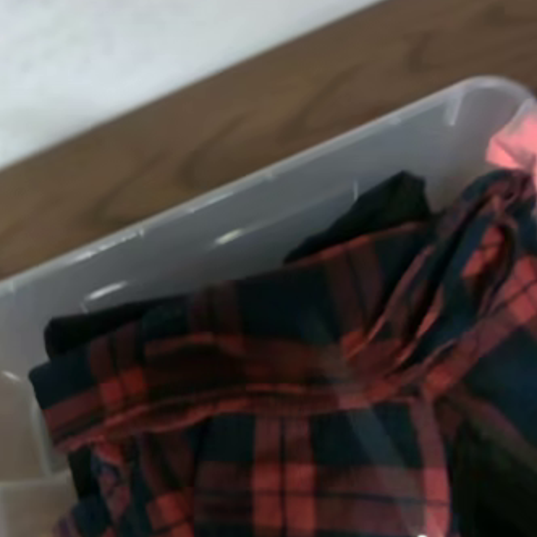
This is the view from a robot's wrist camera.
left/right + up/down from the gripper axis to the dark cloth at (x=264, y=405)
1.3 inches right, 4.1 inches down
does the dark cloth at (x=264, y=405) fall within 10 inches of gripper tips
Yes
